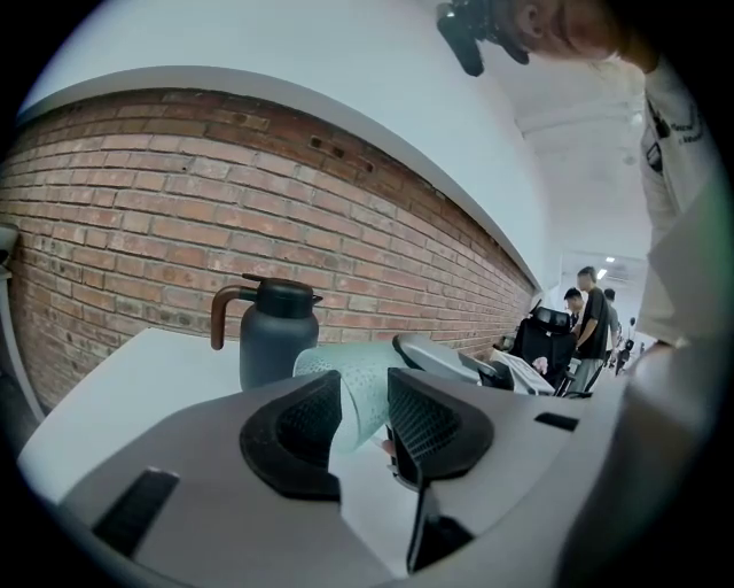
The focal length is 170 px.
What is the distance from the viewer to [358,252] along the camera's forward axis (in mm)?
548

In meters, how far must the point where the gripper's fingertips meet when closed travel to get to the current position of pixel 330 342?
0.47

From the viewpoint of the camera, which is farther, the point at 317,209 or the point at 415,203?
the point at 415,203

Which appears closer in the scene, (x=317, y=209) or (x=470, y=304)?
(x=317, y=209)

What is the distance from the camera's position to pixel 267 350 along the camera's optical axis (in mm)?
227

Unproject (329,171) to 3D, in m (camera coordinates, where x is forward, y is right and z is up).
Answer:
(0.454, -0.105, 0.356)

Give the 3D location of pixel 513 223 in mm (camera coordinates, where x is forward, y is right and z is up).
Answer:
(858, 942, 427)

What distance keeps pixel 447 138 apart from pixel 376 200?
1.219 ft

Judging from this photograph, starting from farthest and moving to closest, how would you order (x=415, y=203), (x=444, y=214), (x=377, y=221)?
(x=444, y=214) → (x=415, y=203) → (x=377, y=221)

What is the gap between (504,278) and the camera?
1.19 meters

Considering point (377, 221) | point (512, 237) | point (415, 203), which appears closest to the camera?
point (377, 221)

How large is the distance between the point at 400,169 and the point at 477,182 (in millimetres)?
353

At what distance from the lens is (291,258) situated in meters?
0.45

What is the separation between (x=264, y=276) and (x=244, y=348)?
250mm

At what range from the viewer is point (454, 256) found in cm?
79.6

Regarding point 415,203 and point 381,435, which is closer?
point 381,435

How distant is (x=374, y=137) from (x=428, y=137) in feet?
0.60

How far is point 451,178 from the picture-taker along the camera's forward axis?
516 mm

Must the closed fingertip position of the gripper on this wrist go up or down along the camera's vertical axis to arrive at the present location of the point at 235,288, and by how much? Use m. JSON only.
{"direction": "up", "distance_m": 0.056}

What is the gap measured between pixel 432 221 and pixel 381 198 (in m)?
0.27

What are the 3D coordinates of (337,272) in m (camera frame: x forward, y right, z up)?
(0.525, -0.083, 0.055)

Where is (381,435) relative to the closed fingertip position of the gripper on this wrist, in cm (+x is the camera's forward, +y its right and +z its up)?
(13.1, 2.0, -19.2)

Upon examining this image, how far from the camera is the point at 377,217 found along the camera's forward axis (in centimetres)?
55.9

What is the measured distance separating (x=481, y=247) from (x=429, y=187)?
1.770 ft

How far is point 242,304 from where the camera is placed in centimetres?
40.4

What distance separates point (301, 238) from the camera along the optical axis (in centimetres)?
45.6

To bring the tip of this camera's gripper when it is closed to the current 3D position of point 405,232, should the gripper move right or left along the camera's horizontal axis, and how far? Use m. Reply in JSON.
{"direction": "right", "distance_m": 0.145}
